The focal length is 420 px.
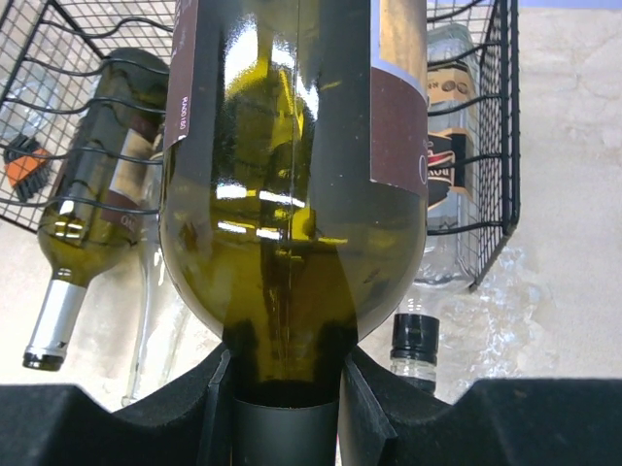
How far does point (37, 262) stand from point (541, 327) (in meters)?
0.459

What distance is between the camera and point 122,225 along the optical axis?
1.145 ft

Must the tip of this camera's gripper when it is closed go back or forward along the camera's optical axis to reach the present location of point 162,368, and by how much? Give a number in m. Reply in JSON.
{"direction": "forward", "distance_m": 0.159}

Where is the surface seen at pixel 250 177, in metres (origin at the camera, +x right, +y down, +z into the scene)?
(-0.014, -0.012, 0.093)

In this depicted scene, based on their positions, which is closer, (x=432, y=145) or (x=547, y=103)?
(x=432, y=145)

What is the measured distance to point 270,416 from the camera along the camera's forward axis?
0.340ft

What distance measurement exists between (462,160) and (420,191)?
0.169m

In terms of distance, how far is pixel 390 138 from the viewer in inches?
3.93

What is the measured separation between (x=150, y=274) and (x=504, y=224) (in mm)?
248

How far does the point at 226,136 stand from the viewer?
0.311 ft

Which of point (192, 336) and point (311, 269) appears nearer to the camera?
point (311, 269)

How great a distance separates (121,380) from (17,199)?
24.6 centimetres

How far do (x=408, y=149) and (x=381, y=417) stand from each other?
0.207 ft

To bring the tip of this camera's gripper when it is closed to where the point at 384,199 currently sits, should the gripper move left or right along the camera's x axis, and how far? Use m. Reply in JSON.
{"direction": "right", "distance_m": 0.025}

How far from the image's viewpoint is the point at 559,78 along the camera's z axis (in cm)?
38.6

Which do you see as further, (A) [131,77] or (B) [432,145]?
(A) [131,77]

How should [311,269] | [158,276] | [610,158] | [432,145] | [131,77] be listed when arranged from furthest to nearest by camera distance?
[131,77]
[610,158]
[158,276]
[432,145]
[311,269]

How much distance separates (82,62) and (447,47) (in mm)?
423

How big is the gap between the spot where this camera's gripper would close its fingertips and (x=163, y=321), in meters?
0.191

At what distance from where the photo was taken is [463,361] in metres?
0.316

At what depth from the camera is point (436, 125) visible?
11.68 inches

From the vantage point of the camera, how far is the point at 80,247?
331 millimetres

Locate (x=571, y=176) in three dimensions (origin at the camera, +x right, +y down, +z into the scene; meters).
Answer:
(0.214, -0.047, 0.352)

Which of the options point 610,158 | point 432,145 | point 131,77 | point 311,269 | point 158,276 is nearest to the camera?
point 311,269

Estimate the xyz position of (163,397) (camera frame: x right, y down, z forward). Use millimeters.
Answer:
(-29, 33, 82)

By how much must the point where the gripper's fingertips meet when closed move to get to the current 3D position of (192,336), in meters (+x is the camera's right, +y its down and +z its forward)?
(-0.094, 0.051, 0.212)

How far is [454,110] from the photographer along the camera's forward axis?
0.955 feet
